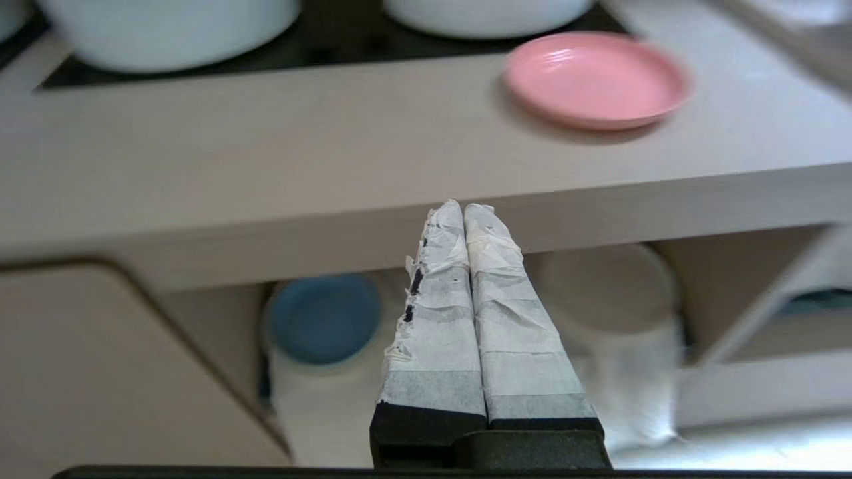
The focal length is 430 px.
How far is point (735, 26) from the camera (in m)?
0.608
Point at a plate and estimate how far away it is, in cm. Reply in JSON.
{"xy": [594, 79], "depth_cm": 51.2}
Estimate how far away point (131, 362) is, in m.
0.508
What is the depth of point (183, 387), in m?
0.565
